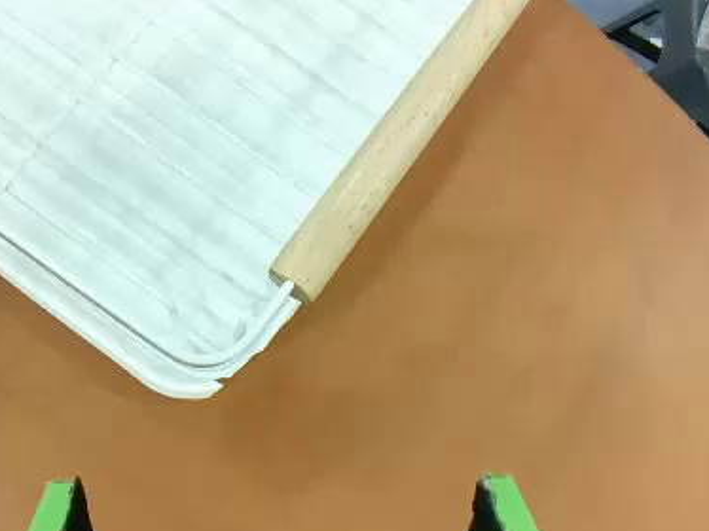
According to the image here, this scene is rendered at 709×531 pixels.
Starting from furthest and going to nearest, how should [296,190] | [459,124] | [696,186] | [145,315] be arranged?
[696,186] → [459,124] → [296,190] → [145,315]

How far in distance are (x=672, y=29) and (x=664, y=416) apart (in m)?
0.991

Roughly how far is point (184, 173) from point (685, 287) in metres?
0.283

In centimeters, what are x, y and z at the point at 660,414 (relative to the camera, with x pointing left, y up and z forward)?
(-17.2, -7.9, 35.1)

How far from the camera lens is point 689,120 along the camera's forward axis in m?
0.395

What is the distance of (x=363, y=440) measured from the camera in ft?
1.007

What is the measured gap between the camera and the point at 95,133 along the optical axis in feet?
0.979

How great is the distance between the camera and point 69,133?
0.968 feet

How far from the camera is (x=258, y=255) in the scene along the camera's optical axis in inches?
12.05

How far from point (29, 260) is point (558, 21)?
0.317 metres

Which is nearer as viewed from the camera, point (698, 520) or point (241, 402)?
point (241, 402)

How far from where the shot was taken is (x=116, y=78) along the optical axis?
306 mm

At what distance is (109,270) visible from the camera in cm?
28.6

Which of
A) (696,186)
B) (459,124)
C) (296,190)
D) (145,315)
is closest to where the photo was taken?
(145,315)

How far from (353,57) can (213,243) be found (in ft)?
0.395

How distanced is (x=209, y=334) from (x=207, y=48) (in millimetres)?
140

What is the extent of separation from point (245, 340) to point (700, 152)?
305mm

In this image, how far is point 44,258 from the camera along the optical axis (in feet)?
0.908

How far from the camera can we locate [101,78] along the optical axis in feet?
0.998

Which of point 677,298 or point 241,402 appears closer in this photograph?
point 241,402

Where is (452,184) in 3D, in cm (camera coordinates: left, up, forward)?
(-4.9, 4.1, 34.2)

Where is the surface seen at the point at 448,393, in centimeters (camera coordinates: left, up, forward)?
(-4.5, -6.0, 32.1)

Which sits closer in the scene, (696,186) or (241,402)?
(241,402)
